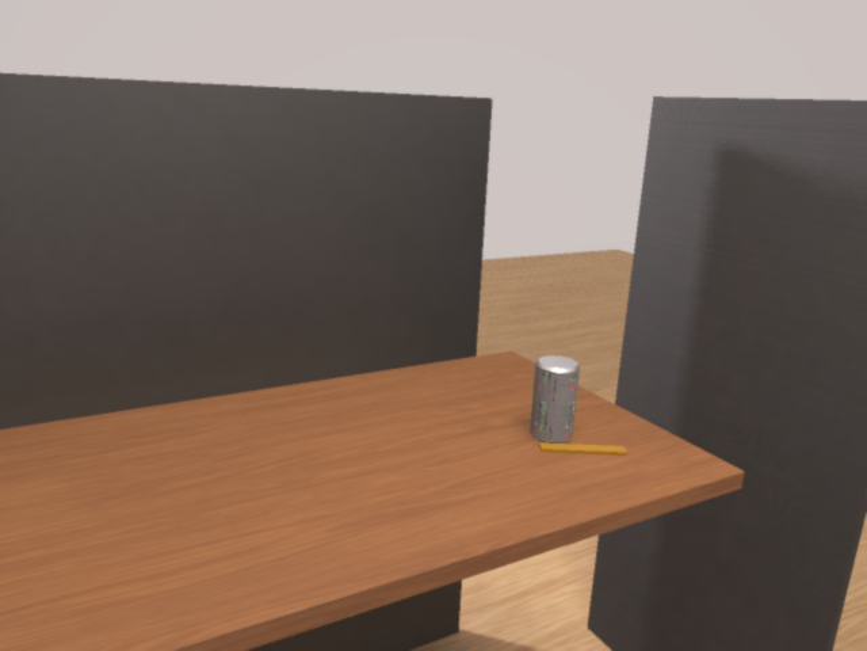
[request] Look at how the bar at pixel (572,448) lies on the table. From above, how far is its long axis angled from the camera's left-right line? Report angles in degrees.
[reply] 0°
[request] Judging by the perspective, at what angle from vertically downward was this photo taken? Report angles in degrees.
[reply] 73°
